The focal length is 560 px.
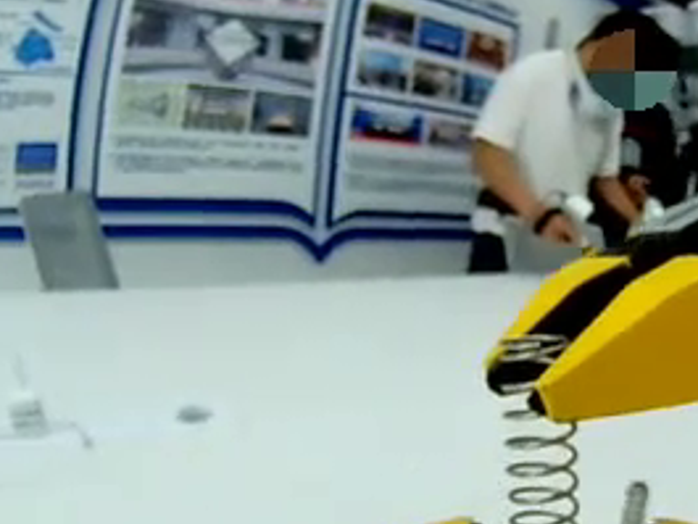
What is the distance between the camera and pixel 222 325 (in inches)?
32.78

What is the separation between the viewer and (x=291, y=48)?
2.26m

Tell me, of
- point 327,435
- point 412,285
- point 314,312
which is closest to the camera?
point 327,435

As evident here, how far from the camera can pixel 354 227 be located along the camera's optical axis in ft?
8.40

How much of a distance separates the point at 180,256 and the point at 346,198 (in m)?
0.79

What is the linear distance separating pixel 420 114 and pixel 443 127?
0.511 feet

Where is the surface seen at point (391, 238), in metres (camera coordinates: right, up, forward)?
(0.200, 0.112, 2.654)

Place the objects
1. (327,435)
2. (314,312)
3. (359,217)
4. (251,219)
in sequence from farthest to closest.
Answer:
(359,217), (251,219), (314,312), (327,435)

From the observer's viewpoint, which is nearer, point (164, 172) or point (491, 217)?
point (491, 217)

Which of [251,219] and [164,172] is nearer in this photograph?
[164,172]

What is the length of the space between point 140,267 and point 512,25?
219.5 cm

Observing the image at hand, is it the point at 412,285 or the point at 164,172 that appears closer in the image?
the point at 412,285

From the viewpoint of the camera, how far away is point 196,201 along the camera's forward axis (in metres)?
2.21

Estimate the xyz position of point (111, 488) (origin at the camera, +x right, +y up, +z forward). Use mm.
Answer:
(-197, -164, 381)

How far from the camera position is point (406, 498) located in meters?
0.39

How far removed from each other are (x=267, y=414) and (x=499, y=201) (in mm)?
1268

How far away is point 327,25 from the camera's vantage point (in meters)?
2.30

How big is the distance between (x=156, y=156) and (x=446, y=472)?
196.7cm

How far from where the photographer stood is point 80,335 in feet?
2.39

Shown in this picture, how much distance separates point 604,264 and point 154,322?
2.585 feet

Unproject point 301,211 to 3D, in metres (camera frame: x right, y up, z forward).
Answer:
(-0.212, 0.212, 2.429)

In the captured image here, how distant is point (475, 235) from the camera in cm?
165.1

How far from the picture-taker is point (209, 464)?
43.1 cm
